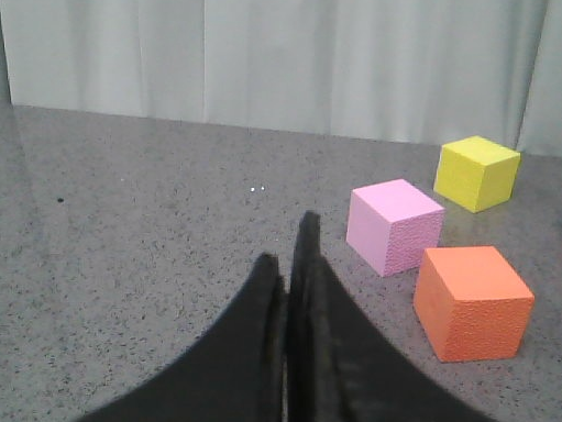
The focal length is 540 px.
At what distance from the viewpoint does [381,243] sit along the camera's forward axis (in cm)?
48.0

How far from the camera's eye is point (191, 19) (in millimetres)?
717

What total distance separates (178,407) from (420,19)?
69.7 centimetres

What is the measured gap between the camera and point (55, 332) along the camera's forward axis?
421 millimetres

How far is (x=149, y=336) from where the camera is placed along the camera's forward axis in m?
0.419

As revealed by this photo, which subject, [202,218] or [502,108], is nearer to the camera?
[202,218]

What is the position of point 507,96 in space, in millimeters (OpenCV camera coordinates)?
(305, -155, 712)

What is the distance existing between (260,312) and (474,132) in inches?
28.23

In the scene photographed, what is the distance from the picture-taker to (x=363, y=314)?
0.094m

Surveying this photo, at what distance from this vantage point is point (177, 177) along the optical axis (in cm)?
63.7

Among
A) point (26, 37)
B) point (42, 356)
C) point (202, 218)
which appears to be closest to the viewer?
point (42, 356)

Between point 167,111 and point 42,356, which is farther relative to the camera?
point 167,111

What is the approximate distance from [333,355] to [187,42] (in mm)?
716

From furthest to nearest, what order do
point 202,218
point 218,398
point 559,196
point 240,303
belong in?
point 559,196 > point 202,218 > point 240,303 > point 218,398

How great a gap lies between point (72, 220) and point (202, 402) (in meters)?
0.526

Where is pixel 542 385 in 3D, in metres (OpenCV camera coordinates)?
(0.187, 0.124, 0.393)

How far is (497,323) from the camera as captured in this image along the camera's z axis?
39.1cm

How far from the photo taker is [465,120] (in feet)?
2.415

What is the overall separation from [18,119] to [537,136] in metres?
0.723

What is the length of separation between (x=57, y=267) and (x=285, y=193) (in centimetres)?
24.7

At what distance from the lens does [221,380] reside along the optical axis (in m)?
0.070

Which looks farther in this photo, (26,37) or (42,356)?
(26,37)

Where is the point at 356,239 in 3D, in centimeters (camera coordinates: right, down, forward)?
(7.3, 2.7, 51.6)
